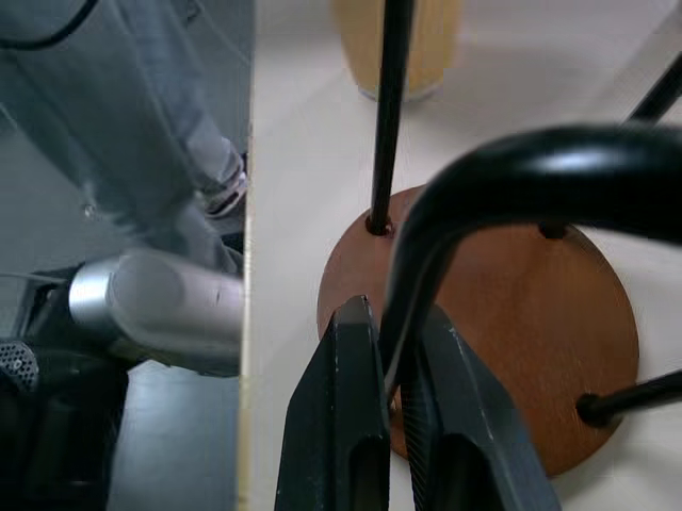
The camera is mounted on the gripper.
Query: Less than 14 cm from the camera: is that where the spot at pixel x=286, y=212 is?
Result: no
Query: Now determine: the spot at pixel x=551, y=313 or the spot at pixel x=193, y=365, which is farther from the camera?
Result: the spot at pixel x=193, y=365
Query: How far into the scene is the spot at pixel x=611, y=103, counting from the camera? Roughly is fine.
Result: 20 cm
